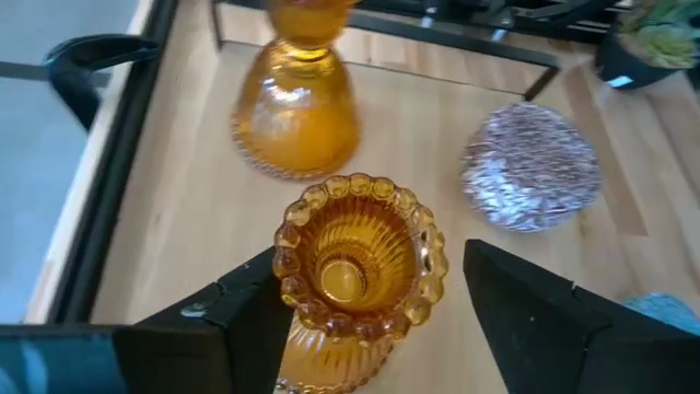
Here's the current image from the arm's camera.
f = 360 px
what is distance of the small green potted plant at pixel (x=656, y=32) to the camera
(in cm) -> 44.2 cm
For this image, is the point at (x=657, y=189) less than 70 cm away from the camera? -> Yes
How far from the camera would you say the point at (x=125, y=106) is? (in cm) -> 34.1 cm
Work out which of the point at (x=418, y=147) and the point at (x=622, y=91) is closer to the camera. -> The point at (x=418, y=147)
